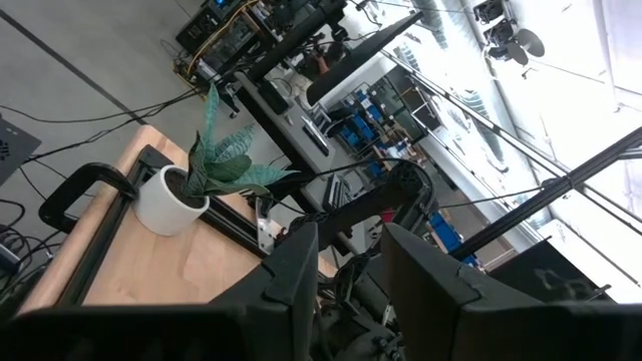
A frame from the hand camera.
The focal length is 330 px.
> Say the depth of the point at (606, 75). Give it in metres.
2.94m.
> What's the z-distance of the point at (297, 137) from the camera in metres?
1.12m.
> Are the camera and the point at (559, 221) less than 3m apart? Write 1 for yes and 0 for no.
0
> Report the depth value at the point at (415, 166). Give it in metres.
0.55m.
